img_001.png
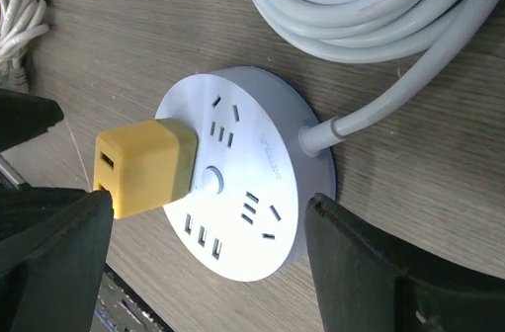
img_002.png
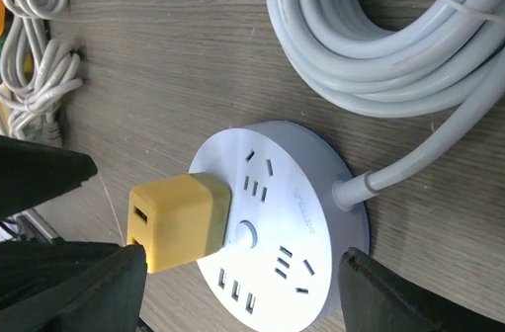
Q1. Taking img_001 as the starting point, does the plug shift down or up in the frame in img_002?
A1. Down.

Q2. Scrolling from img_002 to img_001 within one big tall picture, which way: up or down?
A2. Down.

